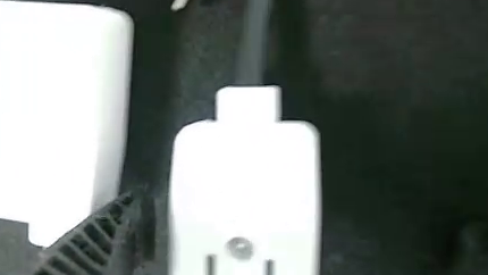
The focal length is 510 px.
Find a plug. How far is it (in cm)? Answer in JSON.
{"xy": [245, 213], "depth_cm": 11.5}
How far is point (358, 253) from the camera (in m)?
0.140
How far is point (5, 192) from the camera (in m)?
0.138
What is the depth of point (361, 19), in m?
0.130
